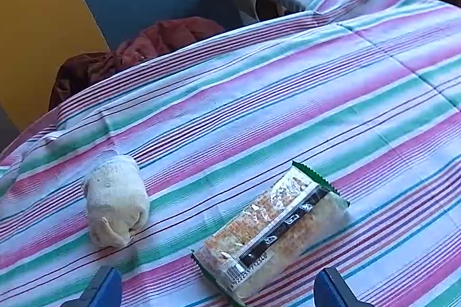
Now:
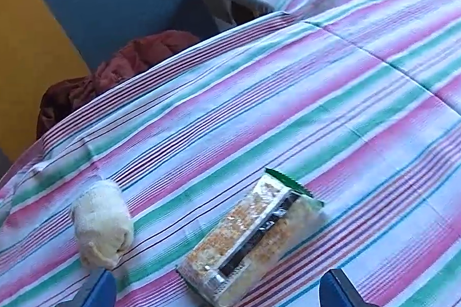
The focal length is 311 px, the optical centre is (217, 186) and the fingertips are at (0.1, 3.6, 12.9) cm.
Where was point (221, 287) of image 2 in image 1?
[240, 277]
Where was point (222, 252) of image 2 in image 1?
[244, 241]
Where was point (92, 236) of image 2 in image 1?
[105, 211]
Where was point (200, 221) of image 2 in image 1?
[220, 208]
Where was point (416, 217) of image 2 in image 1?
[436, 227]
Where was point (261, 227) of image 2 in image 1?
[286, 219]
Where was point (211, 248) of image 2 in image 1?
[233, 236]
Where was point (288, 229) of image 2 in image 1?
[313, 224]
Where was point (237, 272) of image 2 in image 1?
[259, 263]
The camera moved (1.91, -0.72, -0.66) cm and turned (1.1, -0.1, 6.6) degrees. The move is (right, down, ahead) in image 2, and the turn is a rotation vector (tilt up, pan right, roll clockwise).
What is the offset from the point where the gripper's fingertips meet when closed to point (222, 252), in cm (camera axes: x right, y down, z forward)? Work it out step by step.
Same point in image 1: (244, 241)
Lens distortion: small
Without the rotation = (244, 241) rotated by (-1.1, 0.1, -6.6) degrees = (251, 244)
Shift in x = 251 − 222 = 29 px
Pixels from centre = 251 − 217 = 34 px
Depth = (focal length × move right − pixels from centre × move ahead) ÷ shift = (311 × 1.91 − 34 × (-0.66)) ÷ 29 = (594.01 − (-22.44)) ÷ 29 = 616.45 ÷ 29 = 21.3 cm
Right of the camera = (x − centre x) × depth ÷ focal length = (222 − 217) × 21.3 ÷ 311 = 0.3 cm
Down from the camera = (y − centre y) × depth ÷ focal length = (252 − 186) × 21.3 ÷ 311 = 4.5 cm
Offset = (right, down, depth) − fingertips = (0.3, 4.5, 21.3) − (0.1, 3.6, 12.9) = (0.2, 0.9, 8.4) cm
Would the fingertips close on that exact spot? no
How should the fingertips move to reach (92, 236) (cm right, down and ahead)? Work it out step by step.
Same point in image 1: (105, 211)
Lens distortion: too large to triangulate
Depth by eye ≈ 23.4 cm
Right of the camera ≈ -10.1 cm
Down from the camera ≈ 4.0 cm
Offset = (right, down, depth) − fingertips = (-10.1, 4.0, 23.4) − (0.1, 3.6, 12.9) = (-10.2, 0.4, 10.5) cm
Would the fingertips close on that exact spot? no
